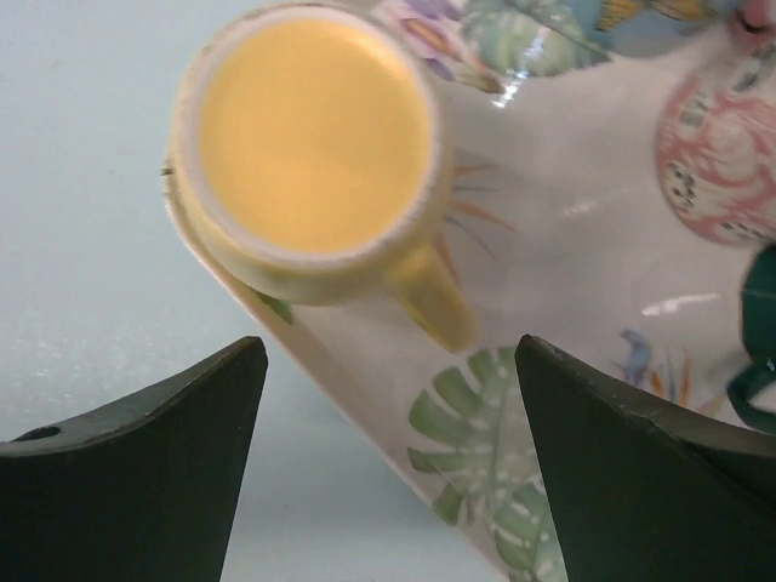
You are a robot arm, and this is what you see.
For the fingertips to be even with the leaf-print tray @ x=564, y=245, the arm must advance 7.1 cm.
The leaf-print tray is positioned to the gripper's right.
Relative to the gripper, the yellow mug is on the left.
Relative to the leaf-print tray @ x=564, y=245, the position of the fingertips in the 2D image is lower.
